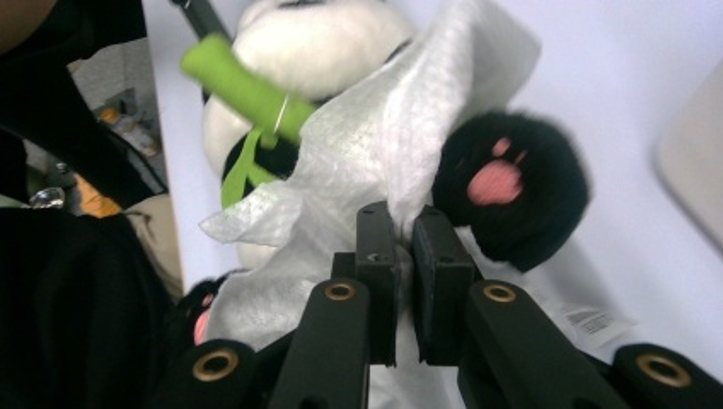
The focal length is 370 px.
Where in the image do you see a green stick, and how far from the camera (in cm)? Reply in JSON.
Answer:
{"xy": [248, 84], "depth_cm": 13.8}

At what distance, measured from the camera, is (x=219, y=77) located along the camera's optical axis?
135 millimetres

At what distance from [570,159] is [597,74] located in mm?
205

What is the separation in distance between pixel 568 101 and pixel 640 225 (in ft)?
0.31

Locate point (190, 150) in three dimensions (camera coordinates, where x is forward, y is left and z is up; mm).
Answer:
(302, 140, 44)

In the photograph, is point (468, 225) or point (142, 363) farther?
point (142, 363)

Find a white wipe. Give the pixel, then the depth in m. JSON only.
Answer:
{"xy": [384, 145], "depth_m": 0.105}

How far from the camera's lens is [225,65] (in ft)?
0.45

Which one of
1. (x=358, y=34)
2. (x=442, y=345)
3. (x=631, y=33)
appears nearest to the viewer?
(x=442, y=345)

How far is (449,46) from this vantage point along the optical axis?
0.309ft

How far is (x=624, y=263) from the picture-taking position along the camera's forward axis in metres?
0.20

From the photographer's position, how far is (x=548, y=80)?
0.26 metres

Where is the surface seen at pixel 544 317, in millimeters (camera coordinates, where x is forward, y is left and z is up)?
(61, -30, -19)

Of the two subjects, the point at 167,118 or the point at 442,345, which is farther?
the point at 167,118

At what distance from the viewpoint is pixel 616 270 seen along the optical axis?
7.93 inches

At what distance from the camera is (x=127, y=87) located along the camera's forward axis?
1.36 meters

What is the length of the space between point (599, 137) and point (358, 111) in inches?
7.80

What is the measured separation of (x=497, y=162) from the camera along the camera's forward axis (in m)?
0.10

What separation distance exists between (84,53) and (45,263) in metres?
0.21
